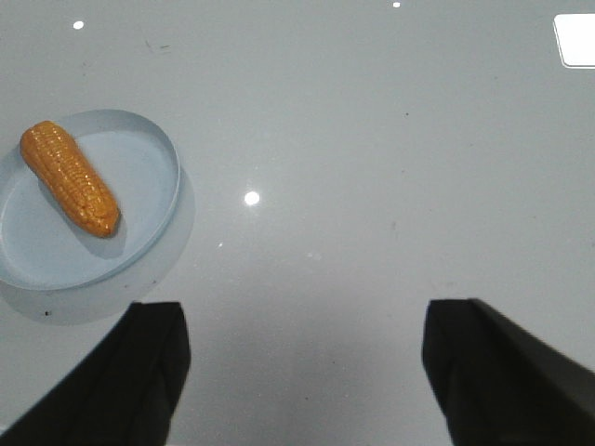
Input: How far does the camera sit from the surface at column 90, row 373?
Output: ~8.3 centimeters
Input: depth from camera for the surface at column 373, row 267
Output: ~36.0 centimeters
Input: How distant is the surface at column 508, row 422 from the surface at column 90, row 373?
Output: ~7.1 centimeters
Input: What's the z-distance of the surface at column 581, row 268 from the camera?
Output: ~34.2 centimeters
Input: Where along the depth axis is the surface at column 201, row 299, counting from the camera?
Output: ~36.2 centimeters
